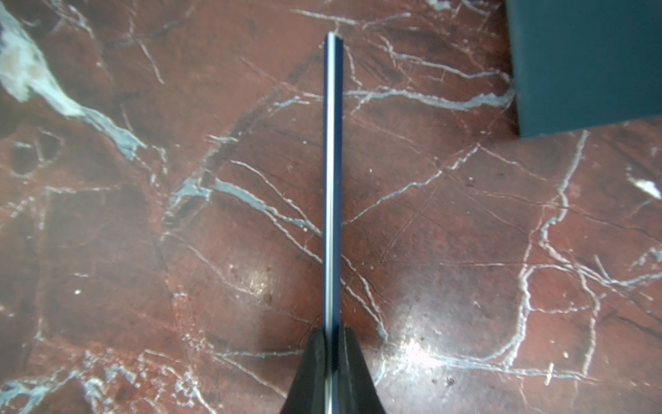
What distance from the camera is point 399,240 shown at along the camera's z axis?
9.4 centimetres

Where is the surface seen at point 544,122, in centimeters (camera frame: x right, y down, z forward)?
(7.0, -2.6, 7.6)

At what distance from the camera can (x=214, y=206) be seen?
94mm

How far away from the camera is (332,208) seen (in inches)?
3.63

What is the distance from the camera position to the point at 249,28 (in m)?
0.09

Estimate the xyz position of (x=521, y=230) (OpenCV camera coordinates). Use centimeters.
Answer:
(7.6, 0.9, 9.3)

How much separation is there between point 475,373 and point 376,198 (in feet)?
0.27

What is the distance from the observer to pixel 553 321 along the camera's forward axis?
9.6 cm

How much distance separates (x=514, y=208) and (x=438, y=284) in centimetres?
4.1

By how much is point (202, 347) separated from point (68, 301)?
60 mm

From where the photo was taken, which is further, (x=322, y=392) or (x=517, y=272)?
(x=517, y=272)

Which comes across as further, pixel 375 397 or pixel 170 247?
pixel 170 247

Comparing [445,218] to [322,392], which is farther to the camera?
[445,218]

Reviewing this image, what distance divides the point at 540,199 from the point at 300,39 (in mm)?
110

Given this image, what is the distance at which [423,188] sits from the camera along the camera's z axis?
9.2 cm

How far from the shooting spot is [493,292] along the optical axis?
0.312 ft

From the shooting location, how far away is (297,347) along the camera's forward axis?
9.9 centimetres

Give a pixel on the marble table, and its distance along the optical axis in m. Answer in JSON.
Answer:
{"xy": [142, 251], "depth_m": 0.097}
